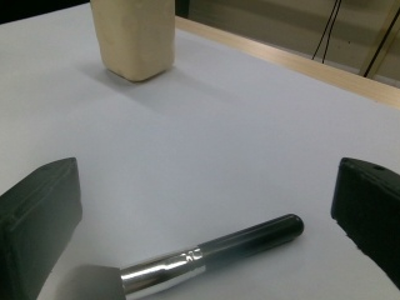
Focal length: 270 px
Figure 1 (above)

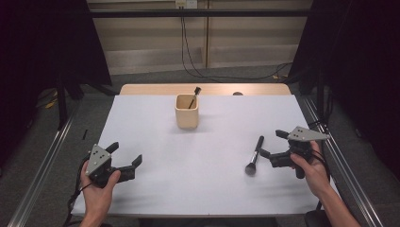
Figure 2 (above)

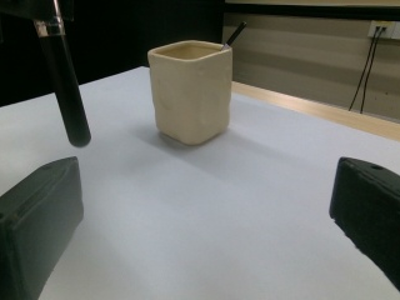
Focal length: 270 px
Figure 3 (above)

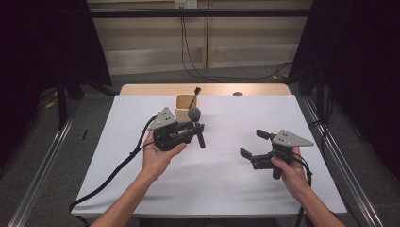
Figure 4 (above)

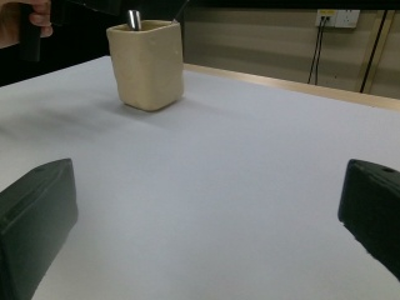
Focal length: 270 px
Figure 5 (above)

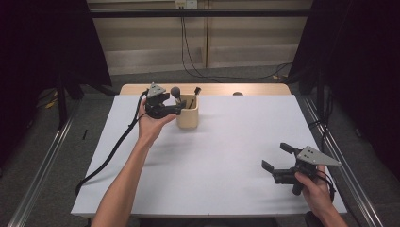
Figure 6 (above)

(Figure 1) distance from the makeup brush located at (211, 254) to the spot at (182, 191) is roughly 7cm
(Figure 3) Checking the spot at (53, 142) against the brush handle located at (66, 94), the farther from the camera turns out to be the spot at (53, 142).
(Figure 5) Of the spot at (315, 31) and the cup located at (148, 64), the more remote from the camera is the spot at (315, 31).
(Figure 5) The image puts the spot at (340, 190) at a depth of 24cm.
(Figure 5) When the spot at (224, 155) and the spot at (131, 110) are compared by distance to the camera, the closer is the spot at (224, 155).
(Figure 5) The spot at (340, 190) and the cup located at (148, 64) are 26cm apart.
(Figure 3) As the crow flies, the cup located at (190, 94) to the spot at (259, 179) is 12cm.
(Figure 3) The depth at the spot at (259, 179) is 28cm.
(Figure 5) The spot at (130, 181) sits 25cm from the camera.
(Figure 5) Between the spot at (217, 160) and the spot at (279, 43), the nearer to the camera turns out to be the spot at (217, 160).
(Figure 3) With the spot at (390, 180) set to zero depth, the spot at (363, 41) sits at 115cm.
